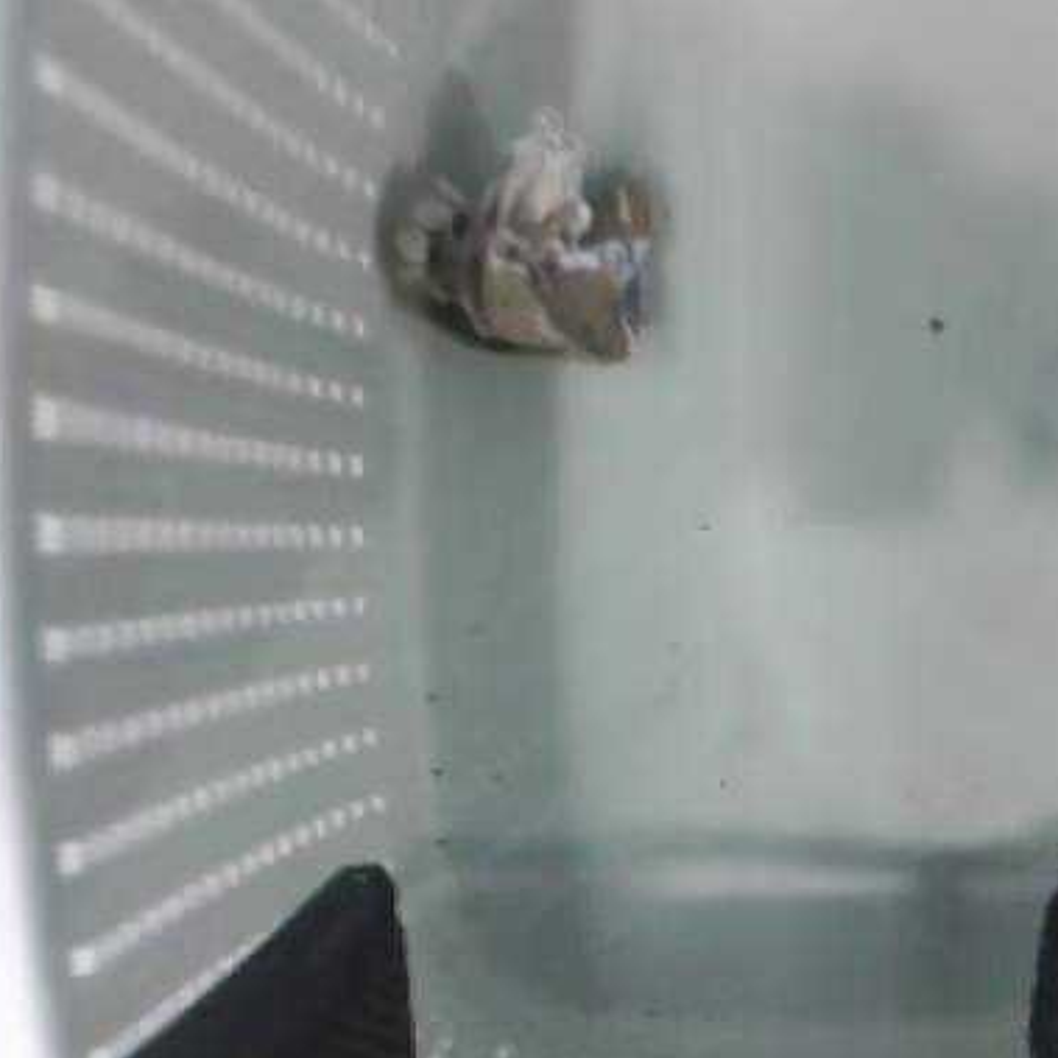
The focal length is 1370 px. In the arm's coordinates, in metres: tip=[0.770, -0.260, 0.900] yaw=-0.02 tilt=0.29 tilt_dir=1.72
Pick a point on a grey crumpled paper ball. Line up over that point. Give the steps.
Grey crumpled paper ball: pixel (520, 252)
Going straight down, the gripper lands at: (731, 681)
Offset right in the image ≈ -0.030 m
Offset up in the image ≈ 0.066 m
Image right, in the arm's axes = (cos(yaw), sin(yaw)) = (cos(-0.02), sin(-0.02)) = (1.000, -0.020)
Image up, in the arm's axes = (-sin(yaw), cos(yaw)) = (0.020, 1.000)
Move = offset right · image right + offset up · image up = -0.030 · (1.000, -0.020) + 0.066 · (0.020, 1.000) = (-0.029, 0.067) m
Goal = tip + move = (0.770, -0.260) + (-0.029, 0.067) = (0.741, -0.193) m
Length of the move = √((-0.029)² + 0.067²) = 0.073 m
Lined up before moving (within 0.02 m)? 0.073 ≥ 0.02, so no
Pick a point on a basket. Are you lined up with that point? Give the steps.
Basket: pixel (219, 554)
Going straight down, the gripper lands at: (731, 681)
Offset right in the image ≈ -0.066 m
Offset up in the image ≈ 0.025 m
Image right, in the arm's axes = (cos(yaw), sin(yaw)) = (cos(-0.02), sin(-0.02)) = (1.000, -0.020)
Image up, in the arm's axes = (-sin(yaw), cos(yaw)) = (0.020, 1.000)
Move = offset right · image right + offset up · image up = -0.066 · (1.000, -0.020) + 0.025 · (0.020, 1.000) = (-0.066, 0.026) m
Goal = tip + move = (0.770, -0.260) + (-0.066, 0.026) = (0.704, -0.234) m
Length of the move = √((-0.066)² + 0.026²) = 0.071 m
Lined up (within 0.02 m)? 0.071 ≥ 0.02, so no
